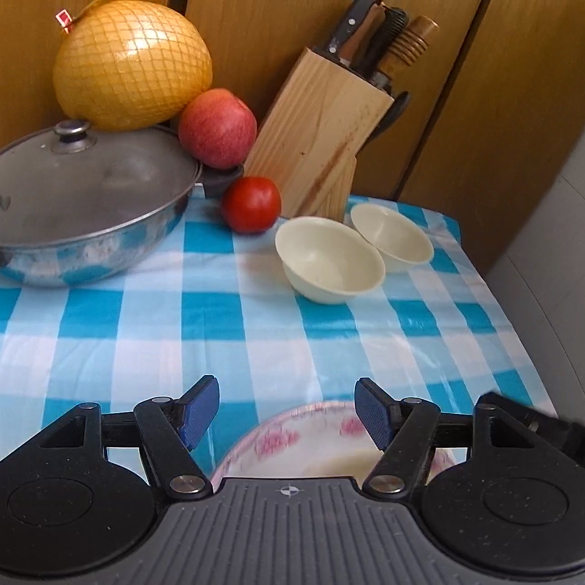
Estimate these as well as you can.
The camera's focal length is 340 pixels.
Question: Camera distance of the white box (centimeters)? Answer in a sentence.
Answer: I can't answer that: there isn't a white box in the photo.

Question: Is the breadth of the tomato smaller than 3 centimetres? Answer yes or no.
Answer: no

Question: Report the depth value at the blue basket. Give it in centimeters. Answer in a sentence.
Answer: I don't see any blue basket in this image.

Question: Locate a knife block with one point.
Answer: [317, 149]

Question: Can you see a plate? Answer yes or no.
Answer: yes

